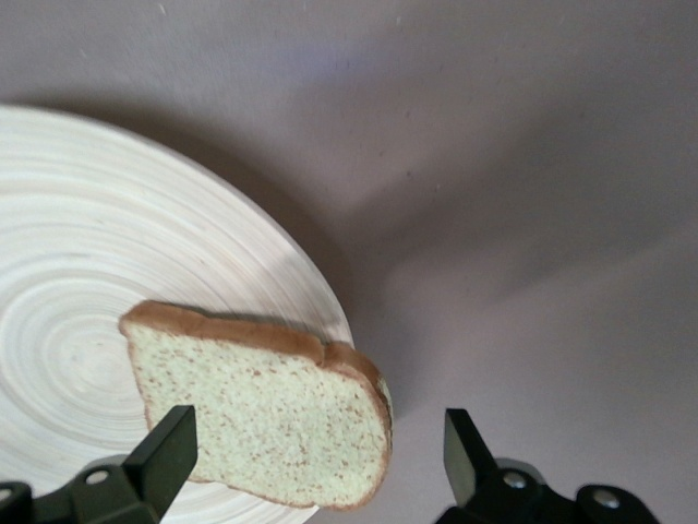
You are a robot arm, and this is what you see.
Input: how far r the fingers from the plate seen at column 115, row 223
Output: roughly 13.3cm
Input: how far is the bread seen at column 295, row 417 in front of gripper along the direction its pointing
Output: Roughly 4.4cm ahead of the tips.
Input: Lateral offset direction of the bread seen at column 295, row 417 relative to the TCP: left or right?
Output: Left, I think.
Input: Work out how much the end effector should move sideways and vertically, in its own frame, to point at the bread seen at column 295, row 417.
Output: You'd move 1.7cm left and 2.2cm down.
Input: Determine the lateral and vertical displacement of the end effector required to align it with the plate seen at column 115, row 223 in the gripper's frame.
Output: Go 10.1cm left and 7.4cm up.
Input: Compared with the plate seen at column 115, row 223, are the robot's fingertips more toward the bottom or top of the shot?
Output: The robot's fingertips are closer to the bottom edge than the plate seen at column 115, row 223.
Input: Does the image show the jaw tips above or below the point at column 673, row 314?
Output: In the image, the jaw tips are below the point at column 673, row 314.
